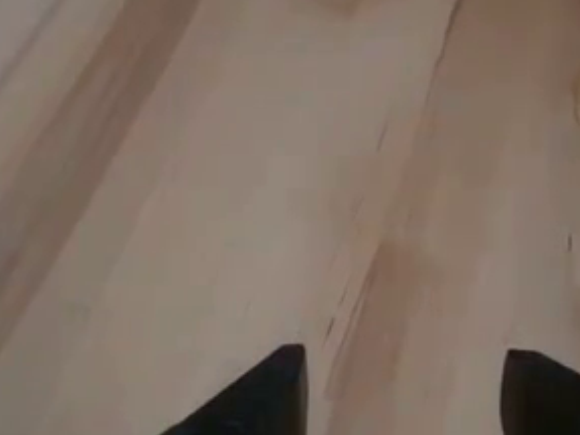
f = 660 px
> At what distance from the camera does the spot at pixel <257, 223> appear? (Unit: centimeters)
Roughly 26.2 centimeters from the viewpoint.
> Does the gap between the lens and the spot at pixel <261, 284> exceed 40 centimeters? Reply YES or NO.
NO
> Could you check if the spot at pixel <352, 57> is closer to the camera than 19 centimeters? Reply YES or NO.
NO
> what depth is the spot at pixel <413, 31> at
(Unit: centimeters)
32.9 centimeters from the camera.
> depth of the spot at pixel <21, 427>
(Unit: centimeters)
Approximately 21.2 centimeters.
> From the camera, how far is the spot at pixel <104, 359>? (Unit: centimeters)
It's 22.7 centimeters away.
